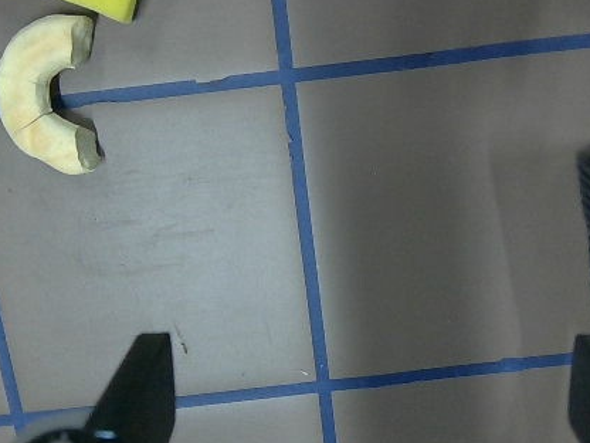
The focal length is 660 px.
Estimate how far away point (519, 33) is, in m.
0.455
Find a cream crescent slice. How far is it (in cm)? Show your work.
Location: (51, 44)
Opposite edges: (41, 19), (49, 164)
Span in pixels = √((49 - 41)² + (164 - 19)²) = 145 px
Actual span ≈ 9.5 cm
Distance from the camera = focal length × actual span / span in pixels = 660 × 9.5 / 145 = 43.2 cm
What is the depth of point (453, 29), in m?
0.454
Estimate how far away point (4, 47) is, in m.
0.455
